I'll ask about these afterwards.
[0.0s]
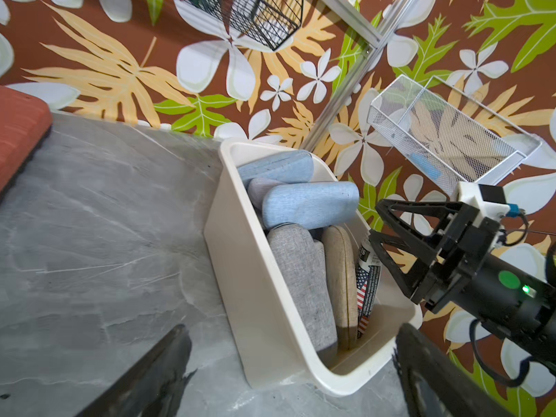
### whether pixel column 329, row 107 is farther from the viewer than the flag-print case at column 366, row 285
Yes

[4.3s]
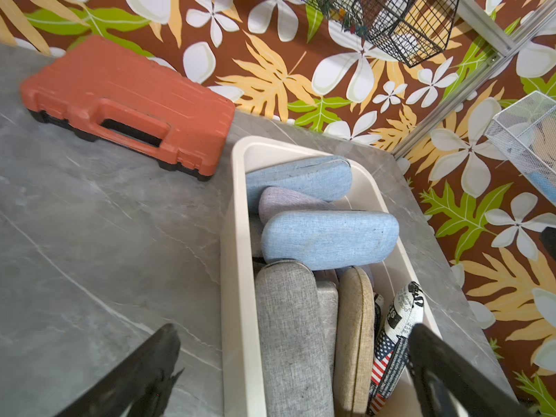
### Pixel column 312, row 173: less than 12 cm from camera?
No

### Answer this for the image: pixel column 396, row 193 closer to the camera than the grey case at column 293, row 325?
No

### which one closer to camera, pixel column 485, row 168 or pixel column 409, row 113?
pixel column 485, row 168

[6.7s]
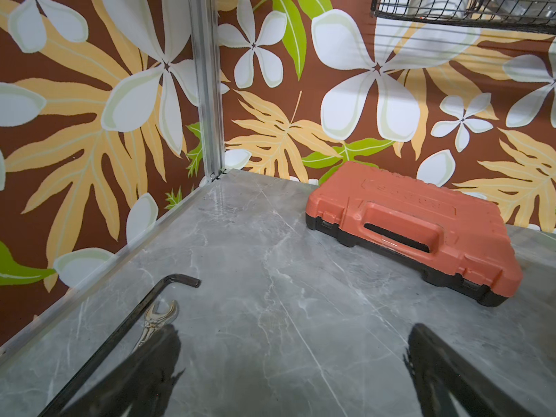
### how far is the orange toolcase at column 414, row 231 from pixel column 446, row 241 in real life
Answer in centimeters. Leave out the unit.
4.2

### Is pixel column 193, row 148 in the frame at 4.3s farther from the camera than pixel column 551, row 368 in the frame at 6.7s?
Yes

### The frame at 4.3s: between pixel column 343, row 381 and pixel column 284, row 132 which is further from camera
pixel column 284, row 132

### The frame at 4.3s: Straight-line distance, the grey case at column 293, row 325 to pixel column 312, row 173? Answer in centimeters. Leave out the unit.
16.9

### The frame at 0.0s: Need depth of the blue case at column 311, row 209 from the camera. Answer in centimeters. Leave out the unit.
30.0

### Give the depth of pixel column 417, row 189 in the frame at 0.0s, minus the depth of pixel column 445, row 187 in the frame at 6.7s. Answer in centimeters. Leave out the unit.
17.9

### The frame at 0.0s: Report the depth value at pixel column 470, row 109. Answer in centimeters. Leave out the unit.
47.5

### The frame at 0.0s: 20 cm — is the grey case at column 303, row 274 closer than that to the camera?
No

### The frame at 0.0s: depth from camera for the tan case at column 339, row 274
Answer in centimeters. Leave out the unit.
30.1

